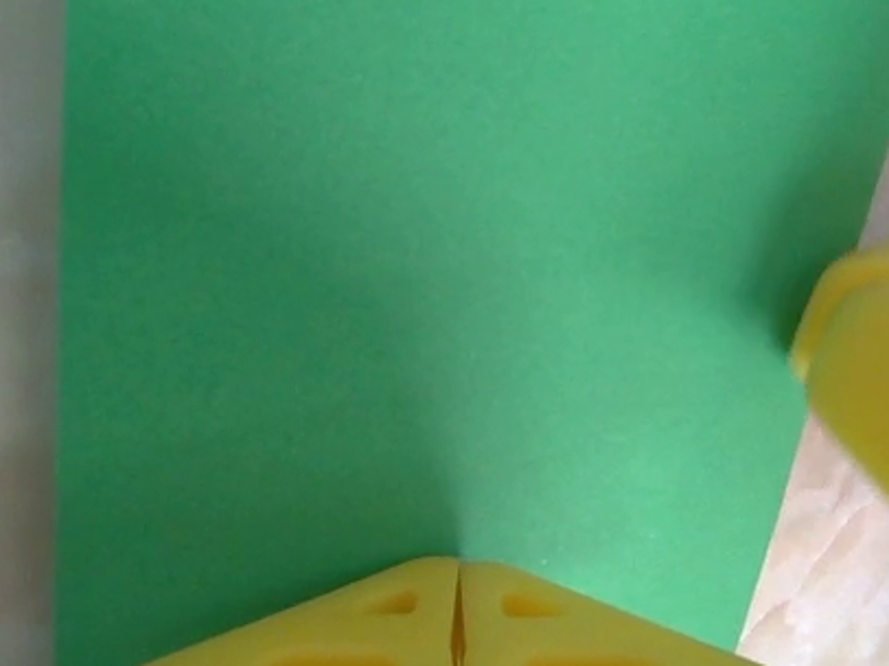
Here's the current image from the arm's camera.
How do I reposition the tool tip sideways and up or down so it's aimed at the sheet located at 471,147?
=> Right 1 millimeter / up 47 millimeters
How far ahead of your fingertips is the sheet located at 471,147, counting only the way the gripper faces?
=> 11 millimeters
